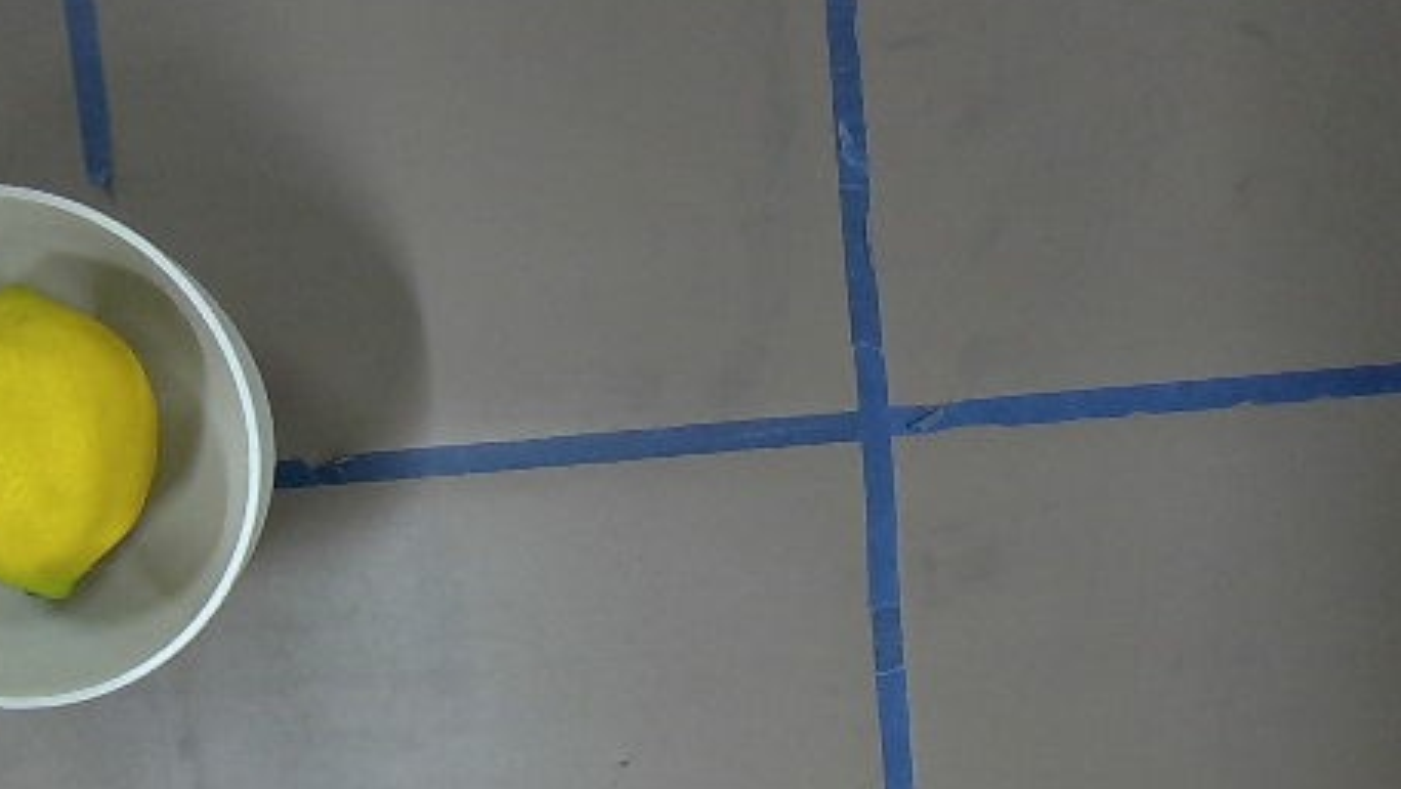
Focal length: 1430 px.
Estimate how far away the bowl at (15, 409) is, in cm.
41.3
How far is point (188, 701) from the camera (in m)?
0.494
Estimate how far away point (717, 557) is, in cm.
48.3
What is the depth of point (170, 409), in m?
0.478
